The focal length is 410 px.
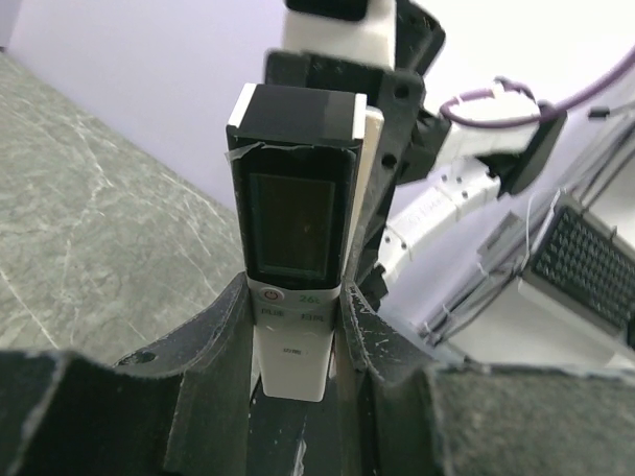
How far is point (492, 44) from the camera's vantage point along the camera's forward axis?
0.68 metres

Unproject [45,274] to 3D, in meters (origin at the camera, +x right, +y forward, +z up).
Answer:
(-0.270, 0.401, -0.036)

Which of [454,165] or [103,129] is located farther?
[103,129]

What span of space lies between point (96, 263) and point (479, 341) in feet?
2.61

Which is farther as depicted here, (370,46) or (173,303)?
(173,303)

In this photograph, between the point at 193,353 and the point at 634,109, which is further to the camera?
the point at 634,109

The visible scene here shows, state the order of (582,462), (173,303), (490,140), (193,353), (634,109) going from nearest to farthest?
(582,462) → (193,353) → (490,140) → (173,303) → (634,109)

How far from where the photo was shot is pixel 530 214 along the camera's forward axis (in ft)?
2.44

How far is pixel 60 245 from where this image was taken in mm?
443

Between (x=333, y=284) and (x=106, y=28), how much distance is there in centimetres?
84.7

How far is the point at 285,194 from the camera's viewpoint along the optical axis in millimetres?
95

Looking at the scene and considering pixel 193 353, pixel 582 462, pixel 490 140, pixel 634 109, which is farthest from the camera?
pixel 634 109

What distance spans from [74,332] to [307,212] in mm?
358

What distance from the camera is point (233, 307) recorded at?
0.11 metres

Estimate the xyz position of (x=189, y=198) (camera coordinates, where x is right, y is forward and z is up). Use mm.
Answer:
(-228, 726, 70)

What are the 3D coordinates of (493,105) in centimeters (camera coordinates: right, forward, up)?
(18.4, 42.5, 13.8)

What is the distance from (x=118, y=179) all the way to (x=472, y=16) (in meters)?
0.63

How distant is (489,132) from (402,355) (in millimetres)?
387

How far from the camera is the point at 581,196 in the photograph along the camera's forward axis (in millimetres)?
714

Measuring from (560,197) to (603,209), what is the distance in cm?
11.6

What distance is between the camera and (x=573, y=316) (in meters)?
0.75

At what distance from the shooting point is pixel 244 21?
2.344 ft

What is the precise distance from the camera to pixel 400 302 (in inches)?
33.86
